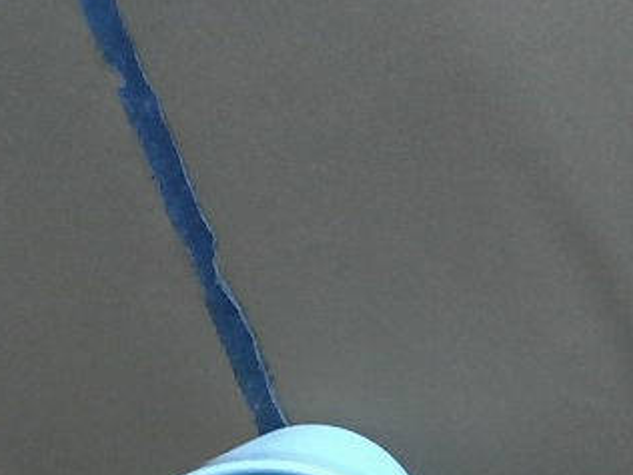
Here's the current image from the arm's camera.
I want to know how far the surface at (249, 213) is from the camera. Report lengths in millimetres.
about 250mm
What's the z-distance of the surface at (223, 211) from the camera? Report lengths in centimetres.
about 25.1cm
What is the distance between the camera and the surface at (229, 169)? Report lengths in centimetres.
about 25.0cm
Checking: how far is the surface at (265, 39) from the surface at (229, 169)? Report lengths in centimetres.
about 3.6cm
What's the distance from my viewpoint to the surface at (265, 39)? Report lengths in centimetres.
about 24.9cm
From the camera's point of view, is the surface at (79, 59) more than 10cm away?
yep
